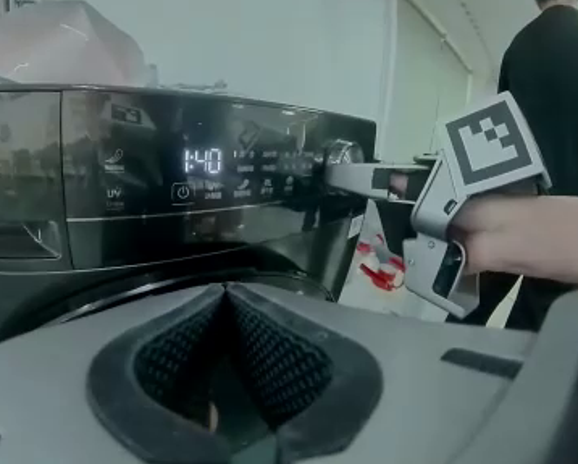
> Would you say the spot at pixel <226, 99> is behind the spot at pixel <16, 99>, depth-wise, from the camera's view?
Yep.
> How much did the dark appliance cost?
The photo can't tell me what the appliance cost.
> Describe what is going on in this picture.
A hand-held gripper with a black and white square marker is reaching toward the right end of a dark appliance's control panel, which has a lit display. Another gripper's dark, textured fingers fill the bottom of the view. A person in black stands in the background at the right.
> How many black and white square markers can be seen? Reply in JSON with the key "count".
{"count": 1}
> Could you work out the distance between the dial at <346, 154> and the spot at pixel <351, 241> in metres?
0.157 metres.
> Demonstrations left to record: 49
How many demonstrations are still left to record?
49 demonstrations
